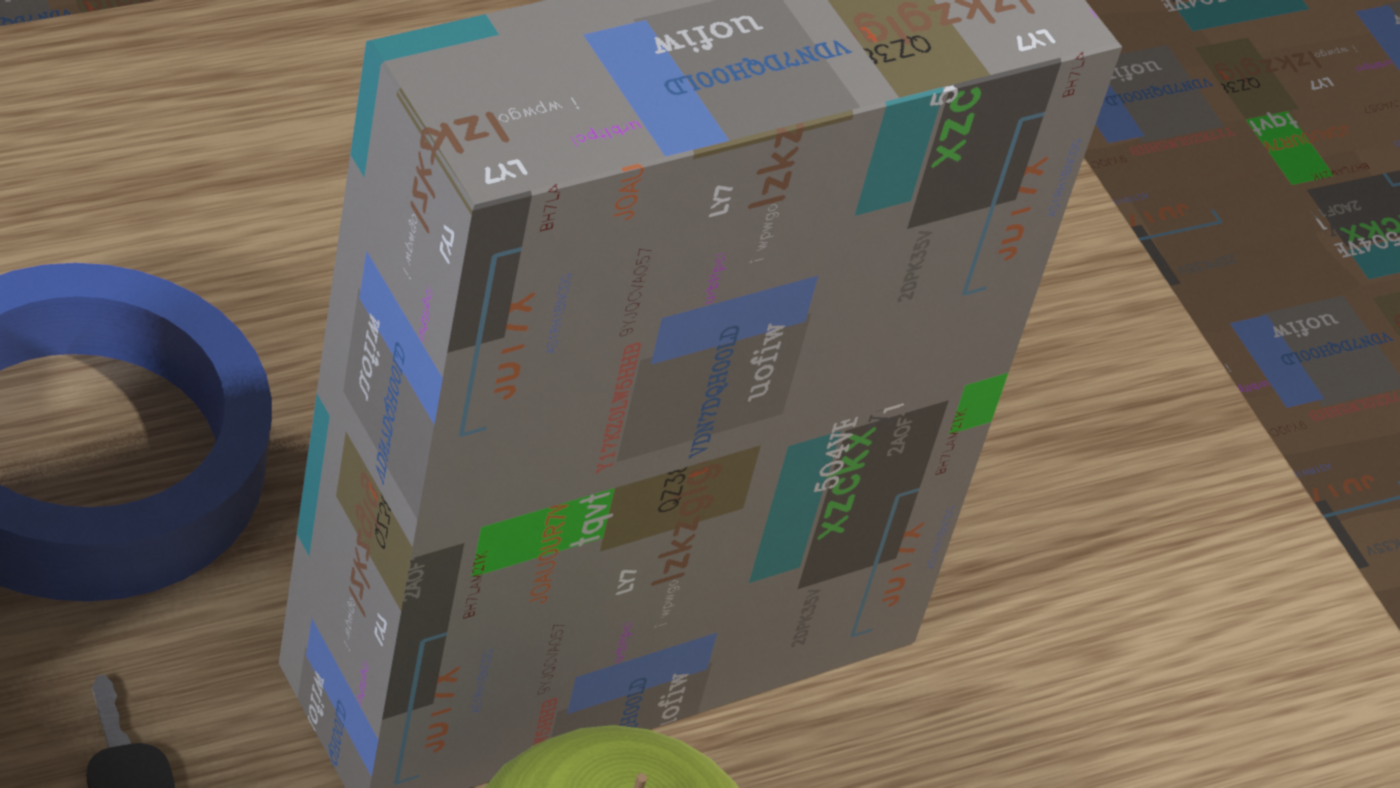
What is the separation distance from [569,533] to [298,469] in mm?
154

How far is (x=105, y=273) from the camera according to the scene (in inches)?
40.31

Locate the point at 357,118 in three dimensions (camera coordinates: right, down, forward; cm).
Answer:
(-7.7, -6.2, 82.3)

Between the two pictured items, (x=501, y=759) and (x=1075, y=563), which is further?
(x=1075, y=563)

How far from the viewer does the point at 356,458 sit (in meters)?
0.880

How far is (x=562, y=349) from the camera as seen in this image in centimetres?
83.1

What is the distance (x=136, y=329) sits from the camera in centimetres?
102.5

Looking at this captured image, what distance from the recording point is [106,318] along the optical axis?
1.024m

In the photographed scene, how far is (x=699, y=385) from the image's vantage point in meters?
0.869

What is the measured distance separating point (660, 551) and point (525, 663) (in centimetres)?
4.5

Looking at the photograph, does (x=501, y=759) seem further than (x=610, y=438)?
Yes

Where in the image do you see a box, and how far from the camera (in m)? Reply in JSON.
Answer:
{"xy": [662, 355], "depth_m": 0.852}

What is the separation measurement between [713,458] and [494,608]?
2.57 inches

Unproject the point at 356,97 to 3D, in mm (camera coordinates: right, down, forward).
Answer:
(-106, -91, 1123)

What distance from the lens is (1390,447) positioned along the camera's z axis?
6.551ft

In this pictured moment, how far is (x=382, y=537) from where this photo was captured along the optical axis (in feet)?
2.880

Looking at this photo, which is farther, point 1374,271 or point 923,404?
point 1374,271

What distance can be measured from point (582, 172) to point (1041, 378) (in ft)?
1.087
